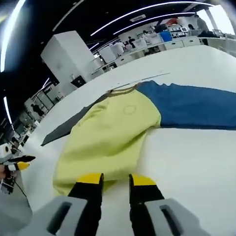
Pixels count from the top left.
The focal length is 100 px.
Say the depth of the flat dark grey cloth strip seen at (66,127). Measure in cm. 40.1 centimetres.
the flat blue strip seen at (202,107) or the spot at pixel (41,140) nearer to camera The flat blue strip seen at (202,107).
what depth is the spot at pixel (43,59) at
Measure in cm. 237.1 centimetres.
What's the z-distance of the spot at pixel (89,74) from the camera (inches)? 103.9 inches.
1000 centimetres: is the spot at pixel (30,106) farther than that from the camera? No.
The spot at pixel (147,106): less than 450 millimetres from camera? Yes.
